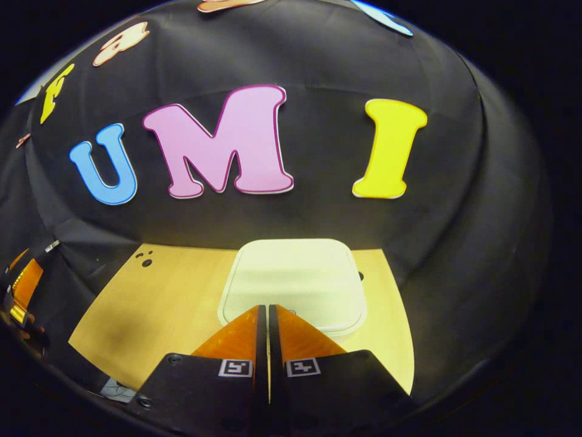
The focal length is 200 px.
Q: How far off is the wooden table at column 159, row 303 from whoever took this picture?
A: 45.5 cm
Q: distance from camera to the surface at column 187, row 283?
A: 54.6 cm
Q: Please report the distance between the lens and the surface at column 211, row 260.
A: 65.3 cm
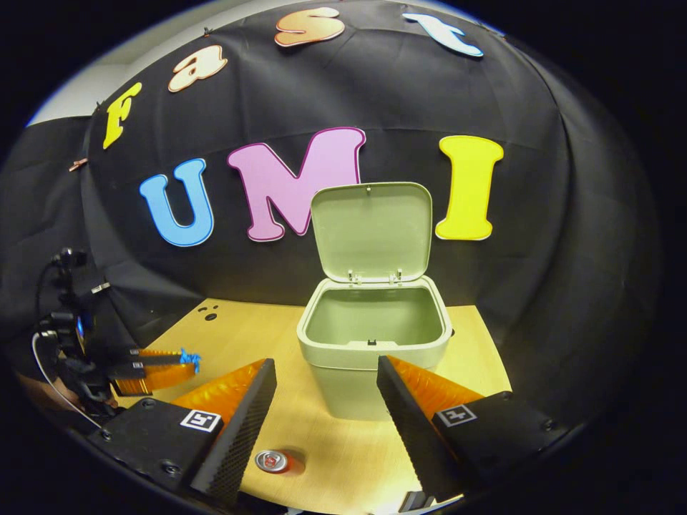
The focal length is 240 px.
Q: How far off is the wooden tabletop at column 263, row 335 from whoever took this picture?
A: 62.1 cm
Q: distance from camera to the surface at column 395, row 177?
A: 46.4 cm
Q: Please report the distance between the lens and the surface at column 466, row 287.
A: 59.5 cm
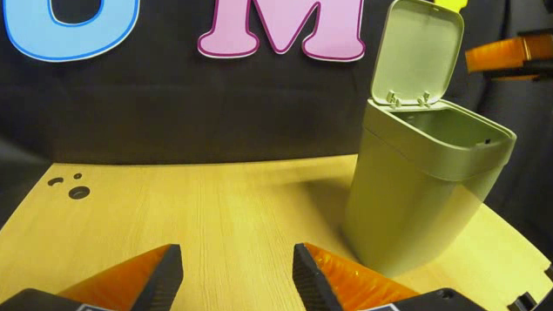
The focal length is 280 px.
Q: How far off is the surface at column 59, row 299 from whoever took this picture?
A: 6.5 cm
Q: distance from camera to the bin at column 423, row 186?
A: 30.6 cm
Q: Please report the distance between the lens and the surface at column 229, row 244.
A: 44.6 cm
